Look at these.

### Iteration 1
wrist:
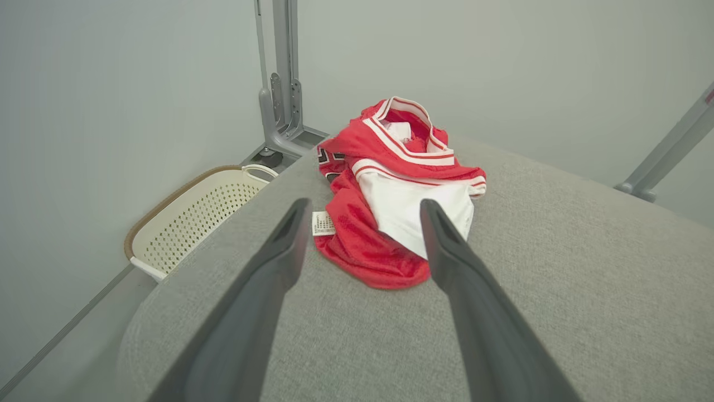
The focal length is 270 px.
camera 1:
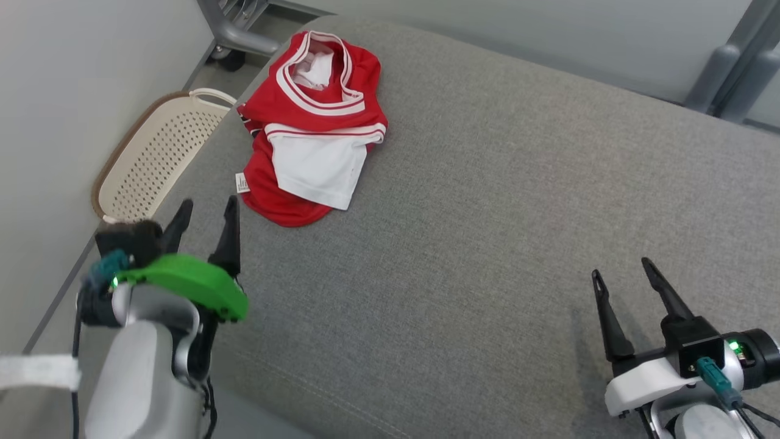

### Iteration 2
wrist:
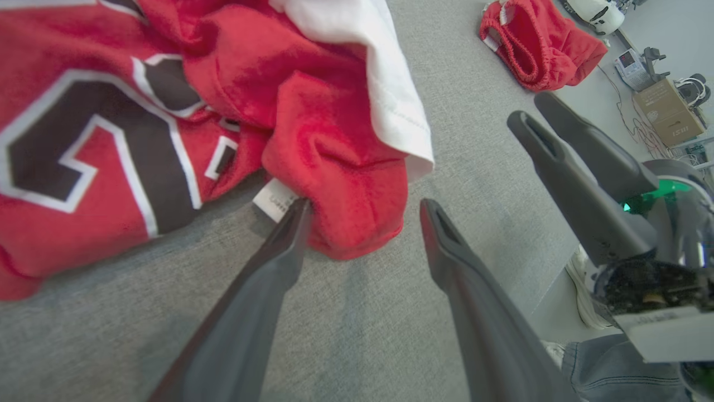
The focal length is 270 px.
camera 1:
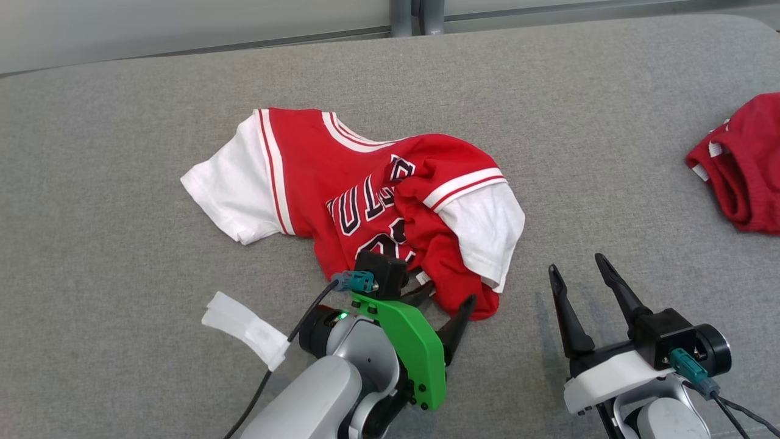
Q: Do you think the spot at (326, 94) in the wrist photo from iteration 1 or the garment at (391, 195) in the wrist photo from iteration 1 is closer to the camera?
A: The garment at (391, 195) in the wrist photo from iteration 1
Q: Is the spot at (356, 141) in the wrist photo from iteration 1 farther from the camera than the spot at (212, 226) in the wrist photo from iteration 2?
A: Yep
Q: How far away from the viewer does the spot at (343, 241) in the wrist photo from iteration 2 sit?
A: 11.9 cm
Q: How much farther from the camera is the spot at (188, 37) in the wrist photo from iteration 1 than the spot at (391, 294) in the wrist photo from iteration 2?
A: 29.5 cm
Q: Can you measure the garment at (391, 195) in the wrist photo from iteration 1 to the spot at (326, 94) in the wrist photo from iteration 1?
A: 61.8 cm
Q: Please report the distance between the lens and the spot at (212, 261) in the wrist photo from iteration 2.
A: 11.8 cm
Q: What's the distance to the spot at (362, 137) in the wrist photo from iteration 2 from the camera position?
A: 11.9 cm
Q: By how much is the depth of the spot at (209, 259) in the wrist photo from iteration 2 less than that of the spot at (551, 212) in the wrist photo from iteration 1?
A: 19.2 cm
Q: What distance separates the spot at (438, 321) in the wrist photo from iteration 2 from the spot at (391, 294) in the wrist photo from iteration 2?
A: 3.8 cm
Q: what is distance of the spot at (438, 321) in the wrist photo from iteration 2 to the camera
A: 17.0 cm
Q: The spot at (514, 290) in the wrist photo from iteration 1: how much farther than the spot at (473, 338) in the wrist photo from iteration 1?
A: 16.3 cm
